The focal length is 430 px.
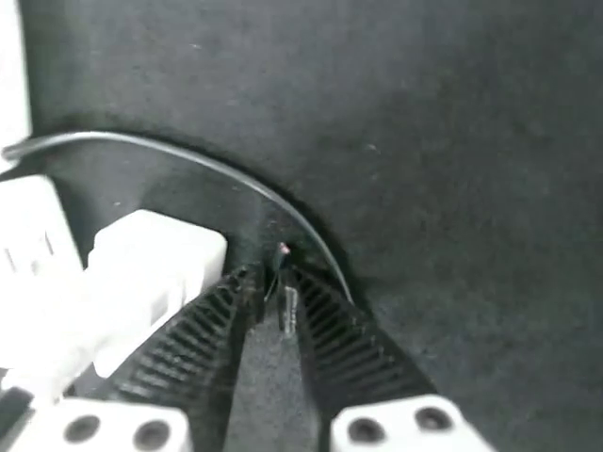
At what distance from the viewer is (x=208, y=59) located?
109 mm

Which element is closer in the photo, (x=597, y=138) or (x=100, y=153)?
(x=597, y=138)

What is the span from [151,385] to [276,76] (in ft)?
0.25

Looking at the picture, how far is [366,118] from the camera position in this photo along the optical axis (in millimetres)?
106

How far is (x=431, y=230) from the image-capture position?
11.2cm

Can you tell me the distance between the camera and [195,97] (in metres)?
0.11

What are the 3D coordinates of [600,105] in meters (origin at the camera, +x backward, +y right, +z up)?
(-0.094, 0.067, 0.025)

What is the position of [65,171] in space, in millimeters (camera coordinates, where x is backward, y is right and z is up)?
(-130, -69, 14)

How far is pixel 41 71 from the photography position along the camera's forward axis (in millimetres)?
119

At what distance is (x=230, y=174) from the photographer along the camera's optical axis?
0.12 meters

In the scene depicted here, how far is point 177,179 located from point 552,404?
126 mm

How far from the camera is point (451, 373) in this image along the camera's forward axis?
0.417 ft

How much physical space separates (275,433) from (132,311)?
8.2 cm

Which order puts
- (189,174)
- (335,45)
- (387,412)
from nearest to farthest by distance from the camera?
(387,412)
(335,45)
(189,174)

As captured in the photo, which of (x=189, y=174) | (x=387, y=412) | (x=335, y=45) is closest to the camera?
(x=387, y=412)

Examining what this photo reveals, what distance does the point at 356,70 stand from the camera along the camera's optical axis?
10.2 centimetres

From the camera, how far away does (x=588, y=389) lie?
119 millimetres

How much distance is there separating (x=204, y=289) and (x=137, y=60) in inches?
2.50

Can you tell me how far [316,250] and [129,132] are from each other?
0.06 m

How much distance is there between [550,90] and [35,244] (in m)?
0.14

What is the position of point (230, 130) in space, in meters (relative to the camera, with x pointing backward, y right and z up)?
(-0.114, -0.018, 0.024)

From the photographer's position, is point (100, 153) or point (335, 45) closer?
point (335, 45)
